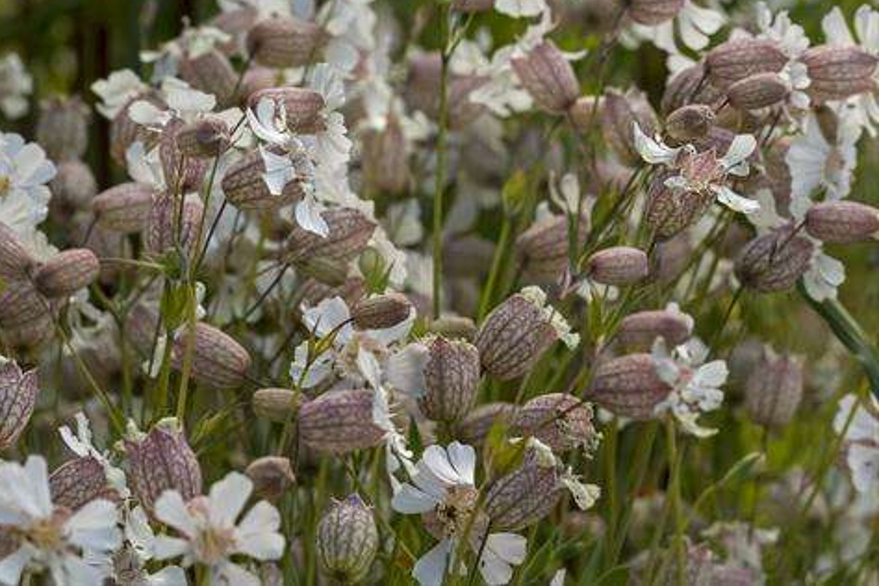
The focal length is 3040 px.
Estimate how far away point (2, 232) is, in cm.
53.5
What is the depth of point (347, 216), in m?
0.538
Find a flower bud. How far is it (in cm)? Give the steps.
Position in the image: (518, 334)
Endpoints: (486, 373), (544, 293)
Size in pixels = √((544 - 486)² + (373 - 293)²) = 99 px
Real size ≈ 1.6 cm
Distance = focal length · real size / size in pixels = 3040 · 1.6 / 99 = 49.1 cm
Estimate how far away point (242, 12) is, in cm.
63.1
